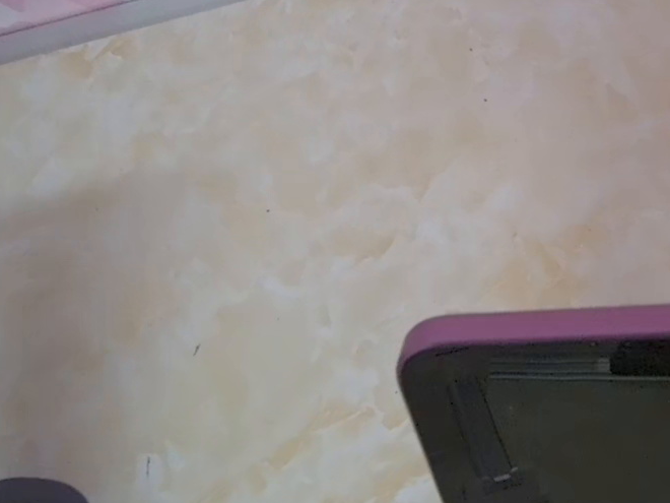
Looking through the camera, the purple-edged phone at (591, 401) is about 136 mm away.
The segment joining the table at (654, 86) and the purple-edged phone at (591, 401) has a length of 201 mm.
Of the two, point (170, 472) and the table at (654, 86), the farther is point (170, 472).
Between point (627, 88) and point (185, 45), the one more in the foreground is point (627, 88).
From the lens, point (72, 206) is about 404 mm away.
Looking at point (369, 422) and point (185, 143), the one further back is point (185, 143).
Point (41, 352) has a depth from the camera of 388 mm.
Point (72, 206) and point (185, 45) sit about 93 mm from each other.
